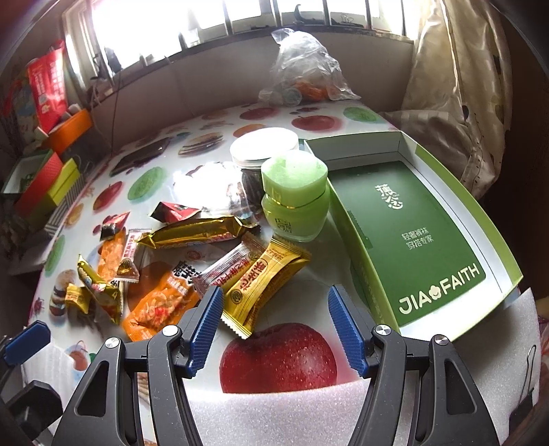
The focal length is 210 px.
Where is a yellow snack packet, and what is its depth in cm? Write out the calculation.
Pixel: (283, 259)
Endpoints: (228, 326), (292, 245)
Size in pixels = √((292 - 228)² + (326 - 245)²) = 103 px
True size ≈ 8.0 cm
Distance from the camera = focal length × true size / size in pixels = 210 × 8.0 / 103 = 16.3 cm
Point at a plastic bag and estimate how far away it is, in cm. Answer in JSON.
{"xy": [305, 74], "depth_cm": 36.9}
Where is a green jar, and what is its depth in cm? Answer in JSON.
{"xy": [296, 200], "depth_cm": 15.1}
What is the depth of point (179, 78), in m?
0.45
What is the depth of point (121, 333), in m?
0.15
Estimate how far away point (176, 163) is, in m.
0.34
